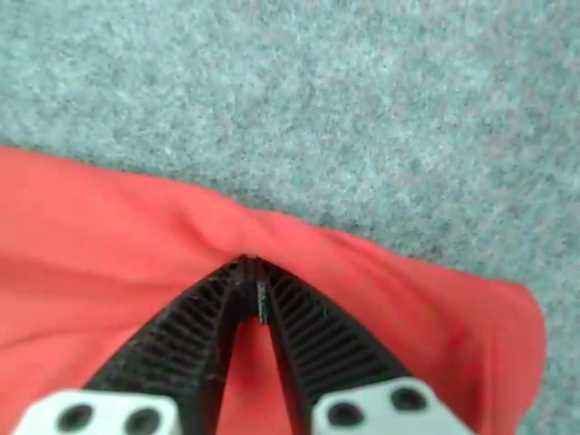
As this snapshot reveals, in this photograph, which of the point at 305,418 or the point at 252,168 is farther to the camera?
the point at 252,168

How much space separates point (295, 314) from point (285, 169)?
0.131ft

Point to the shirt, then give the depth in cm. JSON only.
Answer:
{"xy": [109, 227], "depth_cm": 11.6}

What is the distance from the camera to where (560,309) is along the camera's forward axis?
0.12 metres

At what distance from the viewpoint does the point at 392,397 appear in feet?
0.25

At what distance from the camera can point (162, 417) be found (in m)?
0.07

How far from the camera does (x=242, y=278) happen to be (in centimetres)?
11.5

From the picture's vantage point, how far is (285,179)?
11.6 cm

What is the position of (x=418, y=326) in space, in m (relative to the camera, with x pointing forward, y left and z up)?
(0.120, -0.039, -0.033)

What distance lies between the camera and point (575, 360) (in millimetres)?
124

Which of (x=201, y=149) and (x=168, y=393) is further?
(x=201, y=149)

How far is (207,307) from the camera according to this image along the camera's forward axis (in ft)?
0.34

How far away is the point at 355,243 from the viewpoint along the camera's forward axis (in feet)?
0.38

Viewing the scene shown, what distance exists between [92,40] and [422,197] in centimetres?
10.0

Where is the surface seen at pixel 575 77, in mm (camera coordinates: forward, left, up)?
(112, -79, 36)

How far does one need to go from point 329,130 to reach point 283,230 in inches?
1.22

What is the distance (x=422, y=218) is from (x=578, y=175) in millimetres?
45
